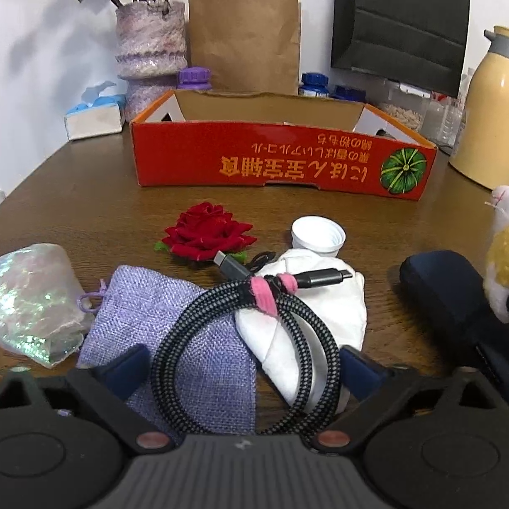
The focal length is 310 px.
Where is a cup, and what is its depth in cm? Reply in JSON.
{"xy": [318, 237], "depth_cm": 22.1}
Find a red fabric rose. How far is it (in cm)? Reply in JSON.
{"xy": [209, 233], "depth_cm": 19.7}
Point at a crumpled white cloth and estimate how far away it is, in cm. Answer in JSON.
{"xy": [339, 310], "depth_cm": 16.5}
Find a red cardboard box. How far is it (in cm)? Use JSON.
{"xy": [280, 159], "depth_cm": 28.7}
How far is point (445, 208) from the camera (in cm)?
32.1
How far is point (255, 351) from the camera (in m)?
0.150
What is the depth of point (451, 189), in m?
0.373
